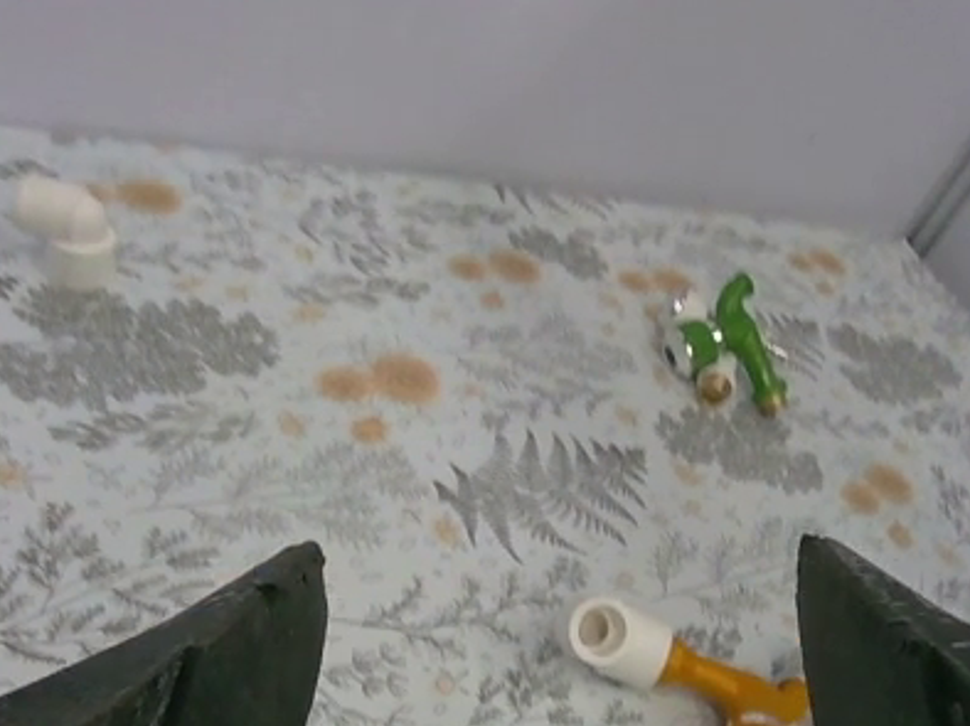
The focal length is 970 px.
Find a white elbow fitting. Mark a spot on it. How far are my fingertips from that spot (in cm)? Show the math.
Where the fingertips would meet: pixel (560, 571), depth ~ 14.9 cm
White elbow fitting: pixel (52, 207), depth ~ 52.7 cm
Ahead = object depth - fingertip depth = 52.7 - 14.9 = 37.8 cm
Right of the fingertips ~ -28.4 cm
Down from the fingertips ~ -14.9 cm
Distance = sqrt(ahead**2 + right**2 + down**2) = sqrt(37.8**2 + (-28.4)**2 + (-14.9)**2) = 49.6 cm
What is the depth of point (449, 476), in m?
0.564
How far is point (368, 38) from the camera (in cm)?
69.0
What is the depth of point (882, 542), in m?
0.666
